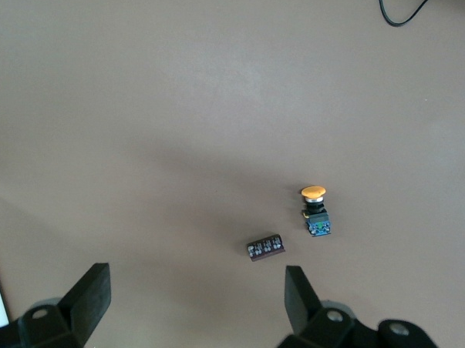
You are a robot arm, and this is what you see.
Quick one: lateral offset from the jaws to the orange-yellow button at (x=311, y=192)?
right by 0.17 meters

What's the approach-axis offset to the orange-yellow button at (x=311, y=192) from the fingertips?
about 0.33 meters

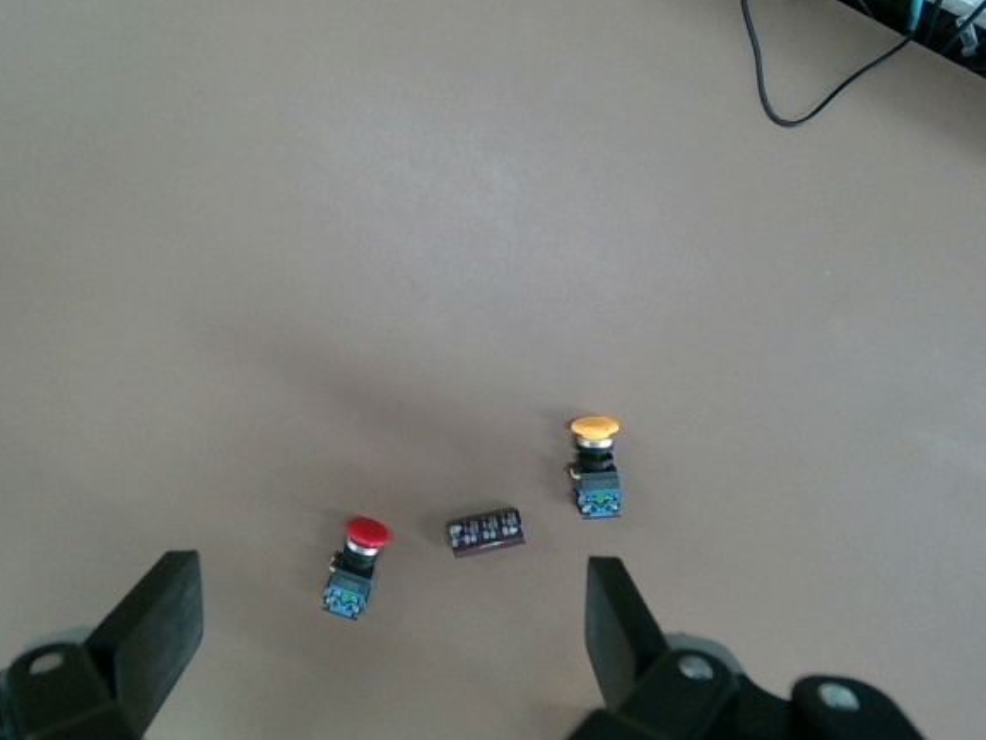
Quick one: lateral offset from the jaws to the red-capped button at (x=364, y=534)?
left by 0.05 meters

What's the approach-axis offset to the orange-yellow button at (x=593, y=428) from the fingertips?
about 0.37 meters

